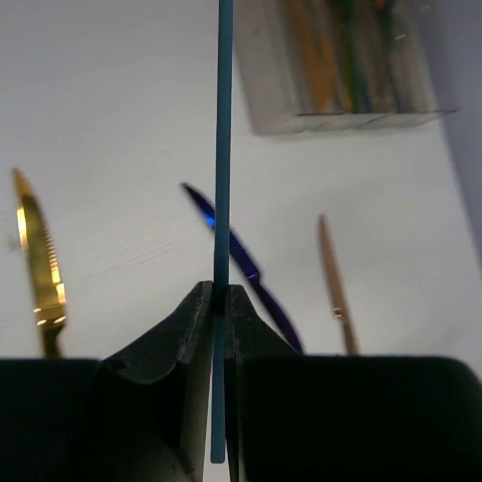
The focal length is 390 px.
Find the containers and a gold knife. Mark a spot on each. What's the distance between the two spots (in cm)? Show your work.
Containers: at (264, 90), depth ≈ 39.3 cm
Gold knife: at (40, 263), depth ≈ 28.2 cm
Gap across the image ≈ 24.0 cm
Depth gap = 39.3 − 28.2 = 11.1 cm
Straight-line distance = √(gap across the image² + depth gap²) = √(24.0² + 11.1²) = 26.4 cm
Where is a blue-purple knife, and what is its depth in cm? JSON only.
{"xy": [250, 271], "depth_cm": 38.0}
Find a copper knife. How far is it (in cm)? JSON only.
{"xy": [334, 286], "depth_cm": 44.3}
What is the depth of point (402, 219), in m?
0.529
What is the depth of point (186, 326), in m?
0.100
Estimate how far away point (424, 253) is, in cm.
55.0
